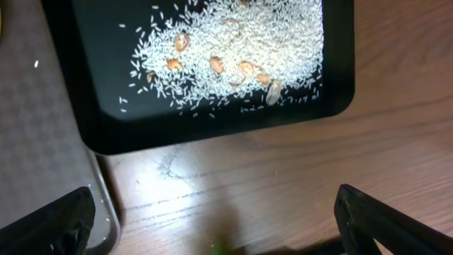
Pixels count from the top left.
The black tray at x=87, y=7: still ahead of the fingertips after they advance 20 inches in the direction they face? No.
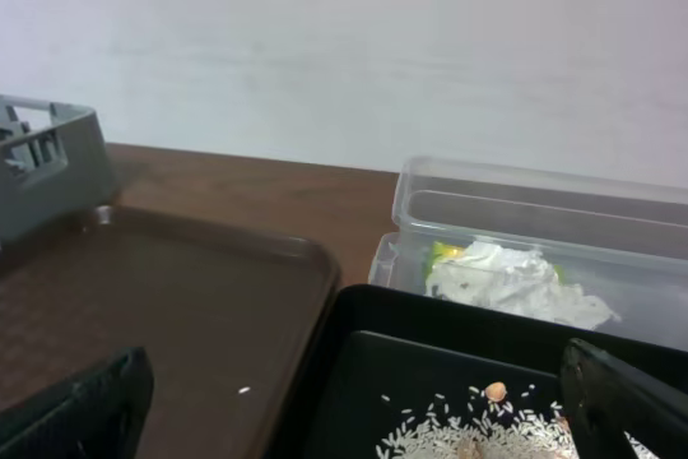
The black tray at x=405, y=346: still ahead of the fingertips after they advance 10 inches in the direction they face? No.
